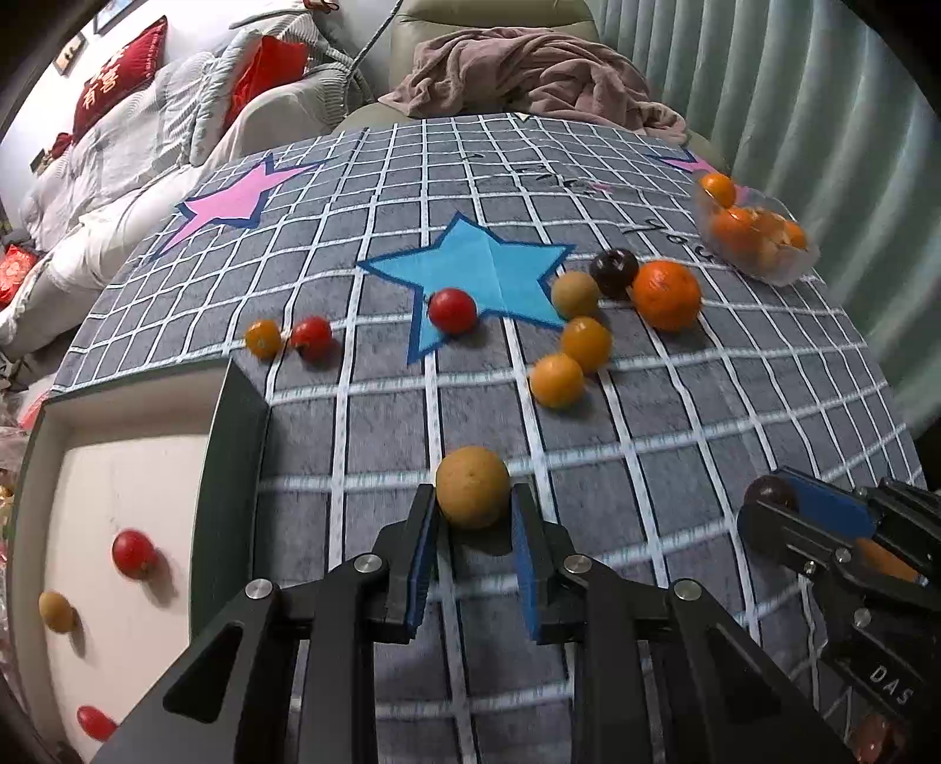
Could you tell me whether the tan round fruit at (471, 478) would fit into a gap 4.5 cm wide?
yes

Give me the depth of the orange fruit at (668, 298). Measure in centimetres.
The orange fruit at (668, 298) appears at a camera distance of 15.4 cm.

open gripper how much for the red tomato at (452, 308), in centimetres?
Edge to edge, the red tomato at (452, 308) spans 2.2 cm.

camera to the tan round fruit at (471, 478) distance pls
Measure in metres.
Relative to the camera, the tan round fruit at (471, 478) sits at a depth of 0.108 m.

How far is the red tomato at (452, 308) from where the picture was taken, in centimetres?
The range from the camera to the red tomato at (452, 308) is 16.0 cm.

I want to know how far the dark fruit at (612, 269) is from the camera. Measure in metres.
The z-distance from the camera to the dark fruit at (612, 269) is 0.174 m.

